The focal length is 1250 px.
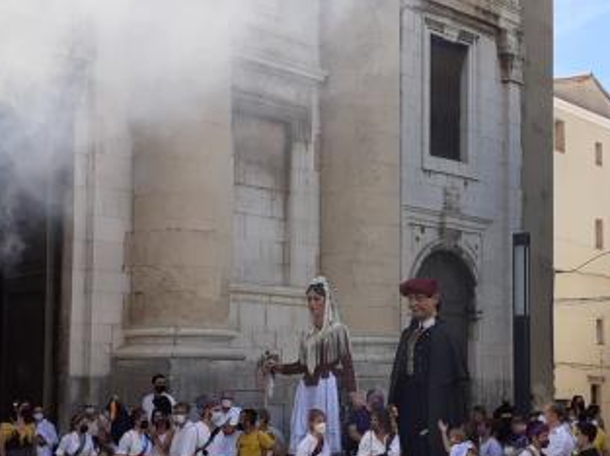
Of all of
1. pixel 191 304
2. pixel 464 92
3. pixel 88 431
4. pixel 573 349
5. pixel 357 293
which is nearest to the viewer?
pixel 88 431

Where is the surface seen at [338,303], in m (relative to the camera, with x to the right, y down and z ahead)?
(0.46, 1.03, 17.10)

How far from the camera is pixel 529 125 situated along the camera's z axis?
21.7 meters

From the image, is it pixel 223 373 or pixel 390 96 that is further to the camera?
pixel 390 96

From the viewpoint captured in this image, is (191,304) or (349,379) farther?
(191,304)

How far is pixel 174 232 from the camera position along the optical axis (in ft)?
47.7

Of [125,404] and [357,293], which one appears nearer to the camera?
[125,404]

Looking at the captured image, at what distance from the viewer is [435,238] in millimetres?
19477

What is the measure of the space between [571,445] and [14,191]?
6985 millimetres

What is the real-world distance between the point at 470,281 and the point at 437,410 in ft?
31.8

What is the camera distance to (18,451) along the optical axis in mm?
12845

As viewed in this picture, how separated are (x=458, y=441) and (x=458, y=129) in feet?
34.4

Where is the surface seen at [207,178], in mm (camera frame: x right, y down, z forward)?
(-1140, -578, 14672)

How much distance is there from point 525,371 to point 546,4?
330 inches

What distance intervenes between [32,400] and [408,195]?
6.87 meters

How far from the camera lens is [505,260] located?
2080 centimetres

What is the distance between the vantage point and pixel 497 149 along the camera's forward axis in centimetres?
2109

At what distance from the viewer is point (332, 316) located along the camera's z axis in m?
11.8

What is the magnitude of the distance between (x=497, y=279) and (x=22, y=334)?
849cm

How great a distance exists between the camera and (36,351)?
49.4 feet

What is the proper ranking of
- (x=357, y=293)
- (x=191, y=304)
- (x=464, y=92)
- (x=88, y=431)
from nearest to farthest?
1. (x=88, y=431)
2. (x=191, y=304)
3. (x=357, y=293)
4. (x=464, y=92)

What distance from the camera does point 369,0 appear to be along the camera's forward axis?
57.9ft

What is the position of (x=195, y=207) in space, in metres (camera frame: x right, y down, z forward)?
(-1.27, -0.24, 14.61)
